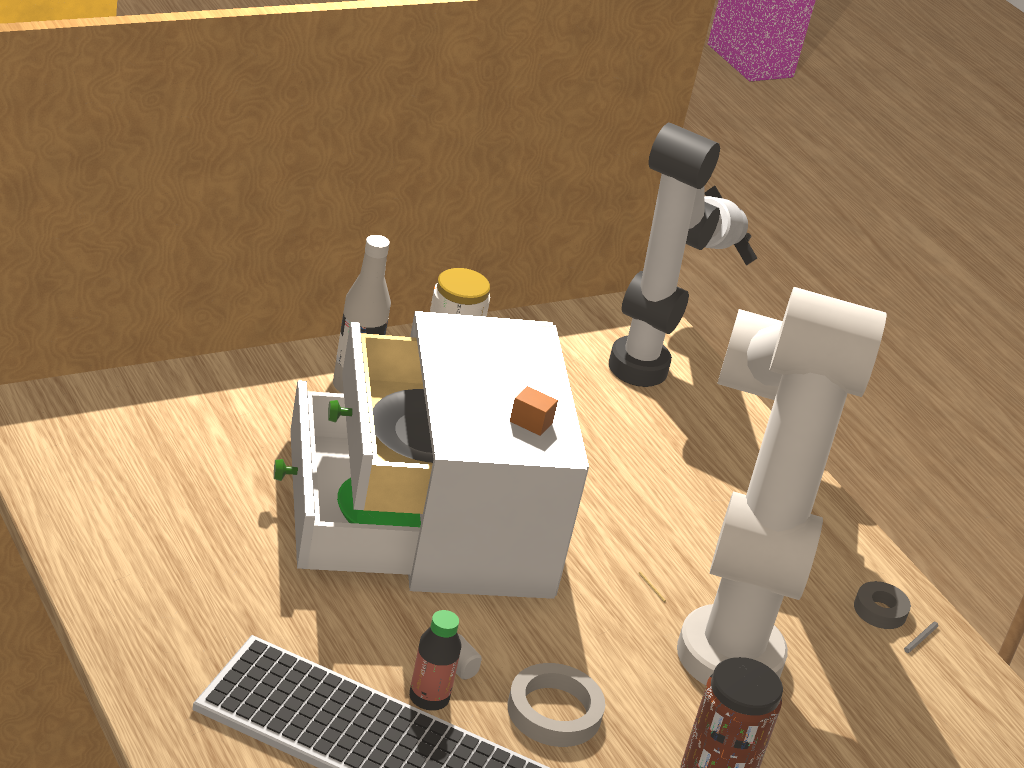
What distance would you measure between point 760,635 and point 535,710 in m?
0.282

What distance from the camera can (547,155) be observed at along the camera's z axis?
9.477 ft

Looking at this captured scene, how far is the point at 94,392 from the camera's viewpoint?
263.3 cm

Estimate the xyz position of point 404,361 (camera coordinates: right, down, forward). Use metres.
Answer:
(-0.136, -0.029, 2.565)

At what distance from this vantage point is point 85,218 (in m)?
2.578

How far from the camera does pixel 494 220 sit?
291.5 centimetres

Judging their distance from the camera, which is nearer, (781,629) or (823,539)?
(781,629)

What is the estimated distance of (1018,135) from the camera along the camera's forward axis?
5.857 m

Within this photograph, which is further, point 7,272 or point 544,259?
point 544,259

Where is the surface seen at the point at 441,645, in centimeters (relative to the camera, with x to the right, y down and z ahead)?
(-7.8, 28.8, 222.3)

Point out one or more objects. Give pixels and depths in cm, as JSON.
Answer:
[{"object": "bottle", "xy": [436, 662], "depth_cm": 223.0}]

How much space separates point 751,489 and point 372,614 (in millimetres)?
470

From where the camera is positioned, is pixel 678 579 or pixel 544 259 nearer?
pixel 678 579

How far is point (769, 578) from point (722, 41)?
12.576 ft

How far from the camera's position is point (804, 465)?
2.265 meters

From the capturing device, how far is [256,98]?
2.593 meters

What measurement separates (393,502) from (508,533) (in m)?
0.142

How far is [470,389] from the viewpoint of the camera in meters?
2.437
